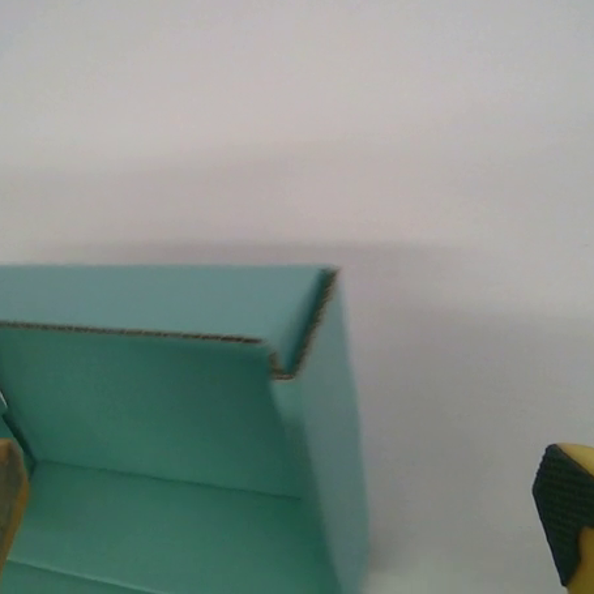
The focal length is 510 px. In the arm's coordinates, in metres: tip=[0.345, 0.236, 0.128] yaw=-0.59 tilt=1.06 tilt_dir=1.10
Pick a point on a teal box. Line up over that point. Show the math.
Teal box: pixel (145, 477)
Spot straight below the gripper: (349, 545)
Error right in the image ≈ -0.073 m
Error up in the image ≈ 0.023 m
Image right, in the arm's axes = (cos(yaw), sin(yaw)) = (cos(-0.59), sin(-0.59)) = (0.831, -0.556)
Image up, in the arm's axes = (-sin(yaw), cos(yaw)) = (0.556, 0.831)
Move = error right × image right + error up × image up = -0.073 × (0.831, -0.556) + 0.023 × (0.556, 0.831) = (-0.048, 0.060) m
New position = tip + move = (0.345, 0.236) + (-0.048, 0.060) = (0.297, 0.296) m
Length of the move = √((-0.048)² + 0.060²) = 0.077 m
Lined up to begin with (within 0.02 m)? 0.077 ≥ 0.02, so no
